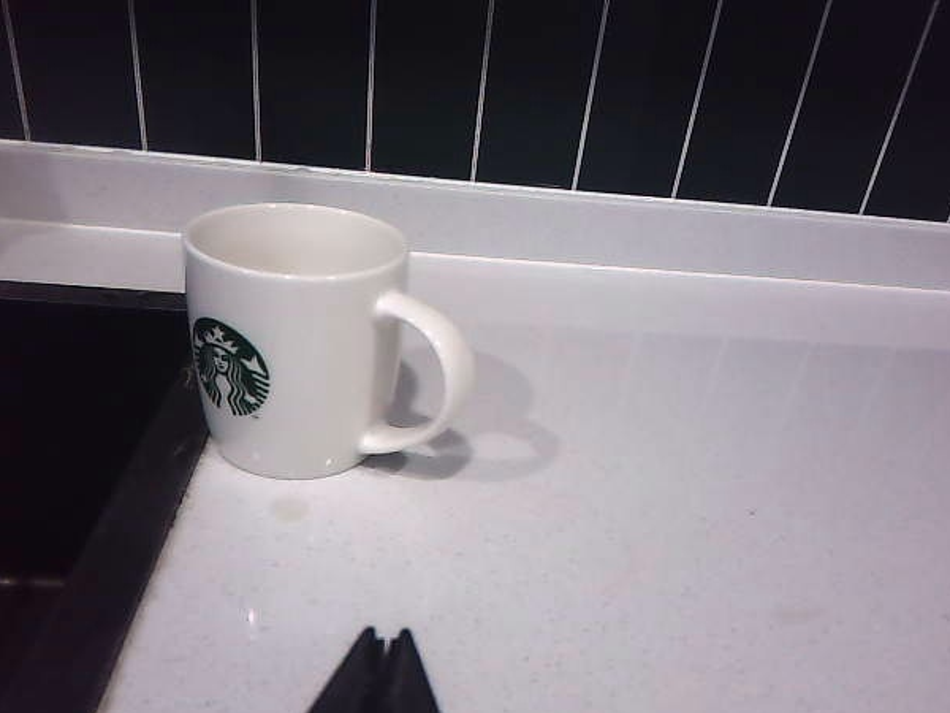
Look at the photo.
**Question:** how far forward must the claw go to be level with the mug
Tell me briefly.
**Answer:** That'd be 16.7 cm.

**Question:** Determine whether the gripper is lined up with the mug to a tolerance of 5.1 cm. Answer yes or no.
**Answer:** No.

